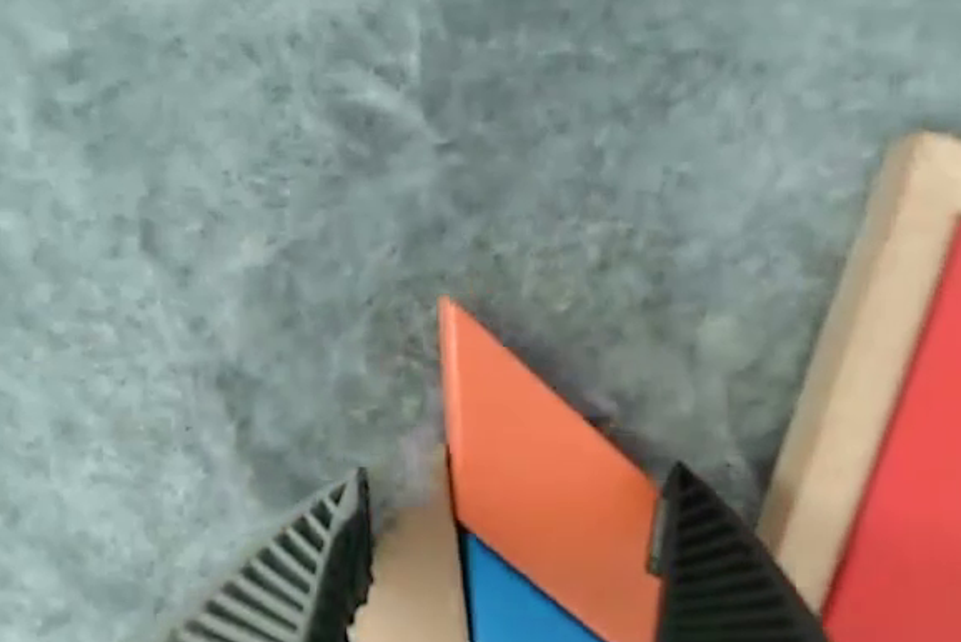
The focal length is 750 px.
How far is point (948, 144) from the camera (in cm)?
11.5
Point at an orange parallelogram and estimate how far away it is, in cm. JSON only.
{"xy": [547, 491], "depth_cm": 12.2}
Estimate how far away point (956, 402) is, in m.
0.118
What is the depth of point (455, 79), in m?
0.120
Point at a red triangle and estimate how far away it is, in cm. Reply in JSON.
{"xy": [903, 612], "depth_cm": 12.3}
